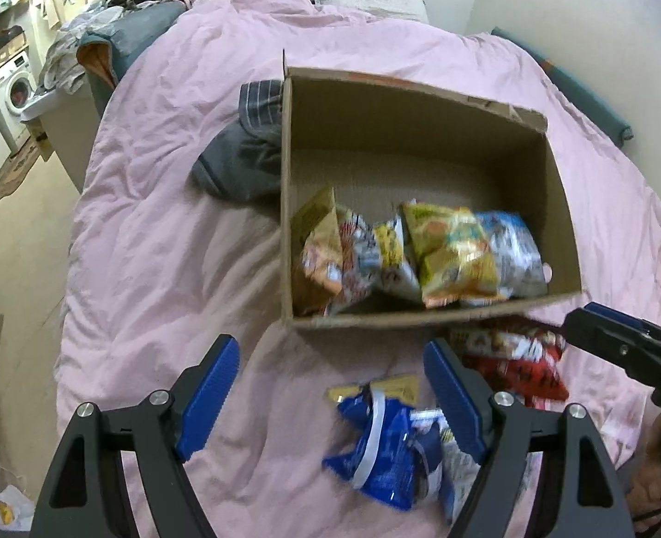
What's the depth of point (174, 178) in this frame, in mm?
293
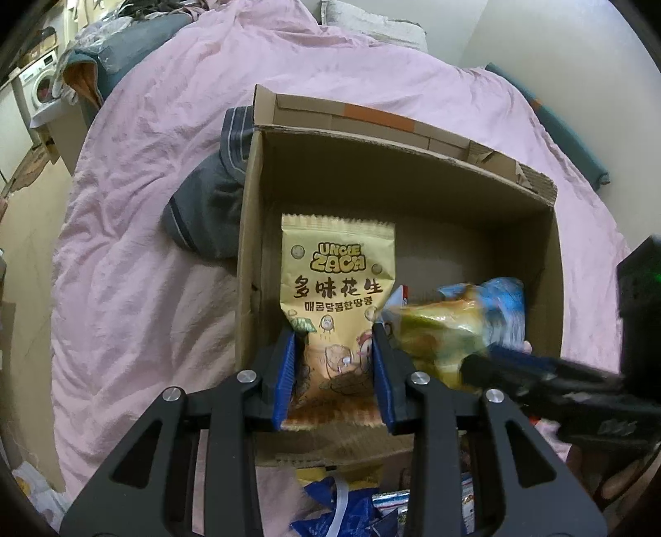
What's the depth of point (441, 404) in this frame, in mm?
62
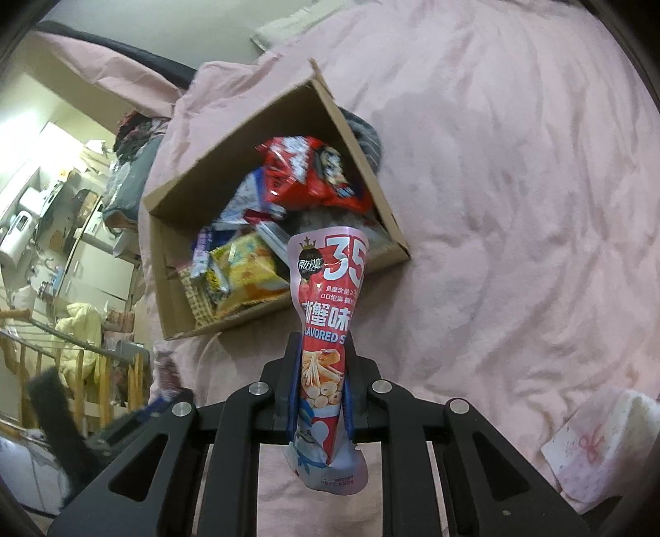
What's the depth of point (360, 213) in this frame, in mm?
201
